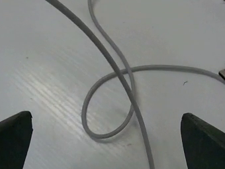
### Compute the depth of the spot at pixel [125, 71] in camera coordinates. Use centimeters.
26.0 centimeters

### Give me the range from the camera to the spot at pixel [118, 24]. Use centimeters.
28.1 centimeters

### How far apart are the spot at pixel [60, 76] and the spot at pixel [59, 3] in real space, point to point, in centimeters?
8.7 centimeters

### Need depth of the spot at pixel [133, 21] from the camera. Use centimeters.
28.2 centimeters

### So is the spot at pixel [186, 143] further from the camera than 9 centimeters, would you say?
Yep

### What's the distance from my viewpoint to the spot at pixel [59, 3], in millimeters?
289 millimeters

